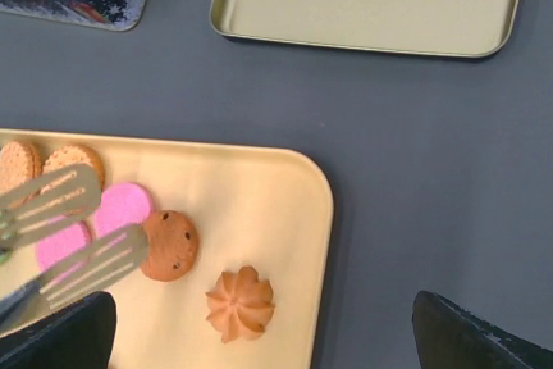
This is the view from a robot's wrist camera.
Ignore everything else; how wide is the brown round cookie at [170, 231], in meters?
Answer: Approx. 0.030 m.
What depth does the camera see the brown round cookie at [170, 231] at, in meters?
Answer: Approx. 0.306 m.
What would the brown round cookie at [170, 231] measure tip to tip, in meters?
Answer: Approx. 0.042 m.
